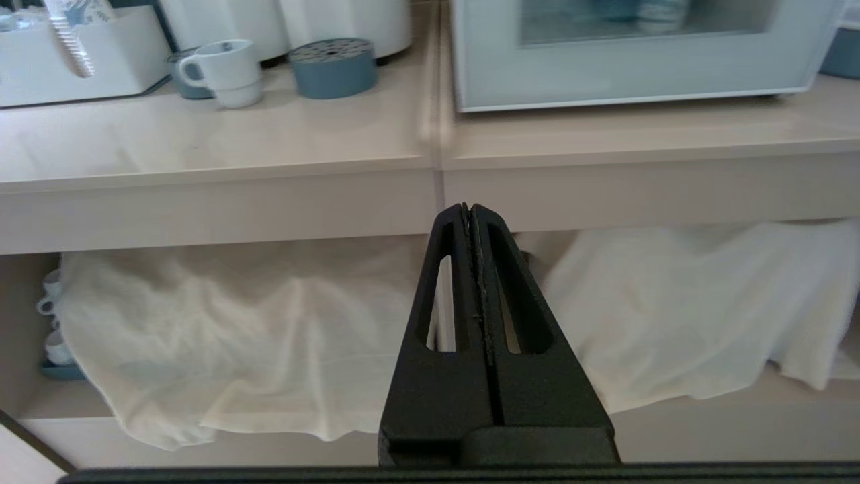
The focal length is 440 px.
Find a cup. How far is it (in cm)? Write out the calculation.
Position in the image: (225, 59)
Edge pixels: (189, 84), (259, 67)
Apparent span = √((259 − 189)² + (84 − 67)²) = 72 px
Physical span ≈ 9.5 cm
Depth = focal length × physical span / apparent span = 440 × 9.5 / 72 = 58.1 cm
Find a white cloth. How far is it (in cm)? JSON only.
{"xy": [234, 338], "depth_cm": 75.1}
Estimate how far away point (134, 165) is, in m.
0.48
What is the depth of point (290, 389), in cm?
75.4
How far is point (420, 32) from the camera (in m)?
0.79
